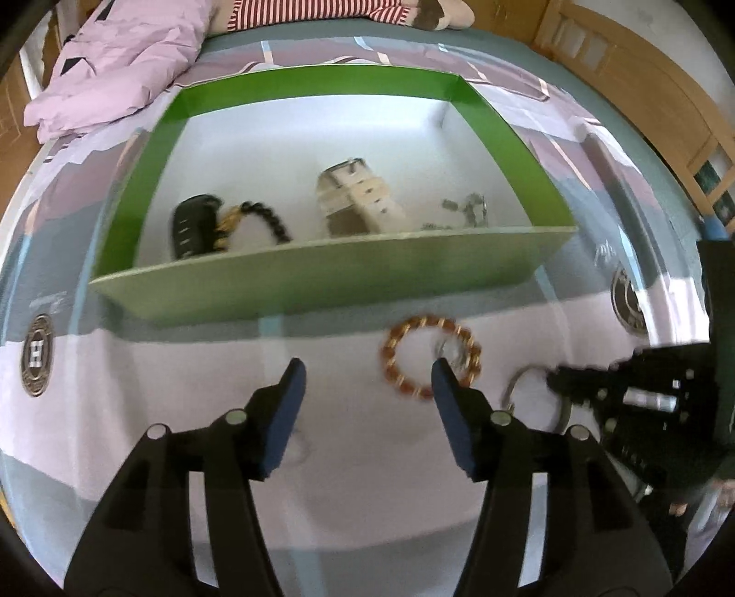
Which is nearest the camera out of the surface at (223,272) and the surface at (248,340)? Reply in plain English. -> That's the surface at (223,272).
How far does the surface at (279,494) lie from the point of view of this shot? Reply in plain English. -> Roughly 120 millimetres from the viewpoint.
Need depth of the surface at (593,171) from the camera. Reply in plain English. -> Somewhere near 304 millimetres.
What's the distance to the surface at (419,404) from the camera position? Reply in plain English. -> That's 152 millimetres.
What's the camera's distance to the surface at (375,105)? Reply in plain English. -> Depth: 236 millimetres.
